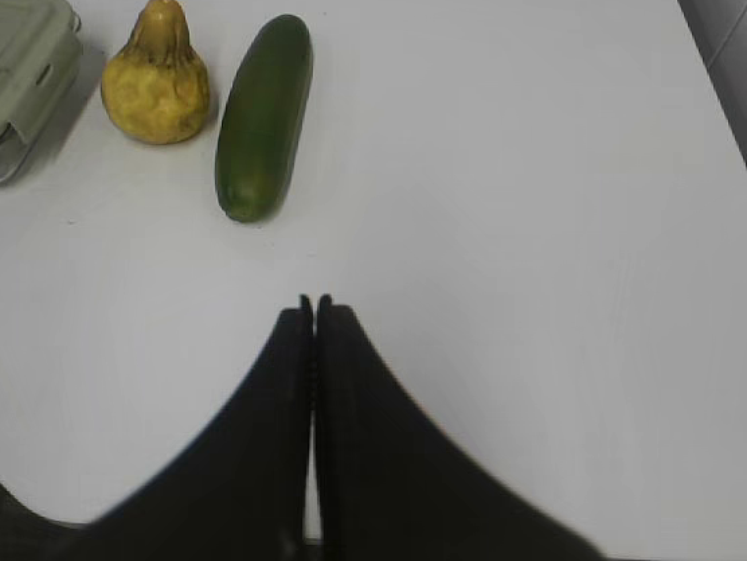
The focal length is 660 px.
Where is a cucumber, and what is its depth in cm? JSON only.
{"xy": [264, 117], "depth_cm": 40.7}
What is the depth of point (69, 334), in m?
0.360
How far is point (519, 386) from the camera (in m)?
0.346
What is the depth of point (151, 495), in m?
0.066
